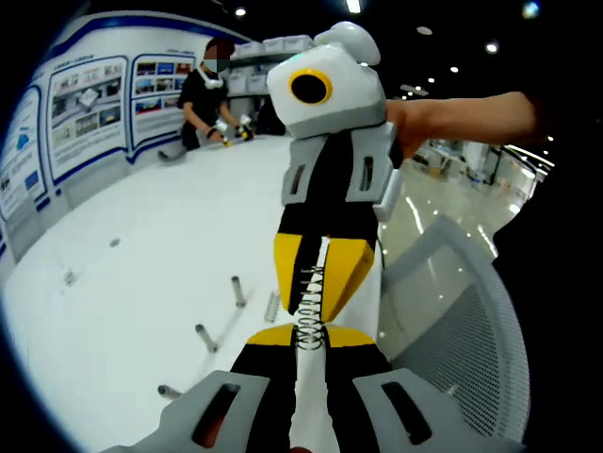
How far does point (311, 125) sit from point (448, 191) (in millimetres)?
4666

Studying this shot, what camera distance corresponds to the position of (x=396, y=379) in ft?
0.16

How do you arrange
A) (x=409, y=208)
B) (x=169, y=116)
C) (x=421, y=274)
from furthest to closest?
1. (x=409, y=208)
2. (x=169, y=116)
3. (x=421, y=274)

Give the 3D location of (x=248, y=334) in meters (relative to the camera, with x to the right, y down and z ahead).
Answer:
(-0.076, 0.139, 0.237)

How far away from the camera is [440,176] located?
14.111 feet

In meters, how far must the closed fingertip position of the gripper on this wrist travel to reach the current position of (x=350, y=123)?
0.14

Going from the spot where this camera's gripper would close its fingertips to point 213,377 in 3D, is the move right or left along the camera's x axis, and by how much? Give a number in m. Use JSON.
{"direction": "left", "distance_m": 0.035}

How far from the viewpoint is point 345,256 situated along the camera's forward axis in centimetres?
9.9

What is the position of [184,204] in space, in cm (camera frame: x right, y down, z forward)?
(-35.4, -8.0, 50.9)

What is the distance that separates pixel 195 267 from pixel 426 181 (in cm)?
470.2

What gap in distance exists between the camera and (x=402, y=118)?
140 mm

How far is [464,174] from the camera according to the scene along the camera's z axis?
161.02 inches

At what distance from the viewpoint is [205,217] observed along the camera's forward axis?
1.512 feet

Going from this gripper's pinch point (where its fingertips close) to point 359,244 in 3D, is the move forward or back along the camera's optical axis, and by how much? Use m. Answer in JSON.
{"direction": "back", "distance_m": 0.018}

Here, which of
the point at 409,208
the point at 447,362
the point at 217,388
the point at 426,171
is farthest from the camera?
the point at 426,171

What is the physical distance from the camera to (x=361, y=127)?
0.402 ft

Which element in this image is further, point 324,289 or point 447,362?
point 447,362

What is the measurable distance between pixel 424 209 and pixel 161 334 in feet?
10.35

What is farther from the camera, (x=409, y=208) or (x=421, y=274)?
(x=409, y=208)

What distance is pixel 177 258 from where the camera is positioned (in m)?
0.33

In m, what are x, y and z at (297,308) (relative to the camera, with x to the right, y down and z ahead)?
(-0.004, 0.046, 0.113)

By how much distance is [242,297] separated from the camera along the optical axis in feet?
0.87

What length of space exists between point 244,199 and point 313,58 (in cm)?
50.7

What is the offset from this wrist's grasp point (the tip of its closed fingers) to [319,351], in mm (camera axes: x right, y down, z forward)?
(16, 98, 111)

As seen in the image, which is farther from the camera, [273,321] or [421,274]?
[421,274]

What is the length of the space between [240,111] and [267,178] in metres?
2.95

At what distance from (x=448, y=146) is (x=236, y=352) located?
642.4 cm
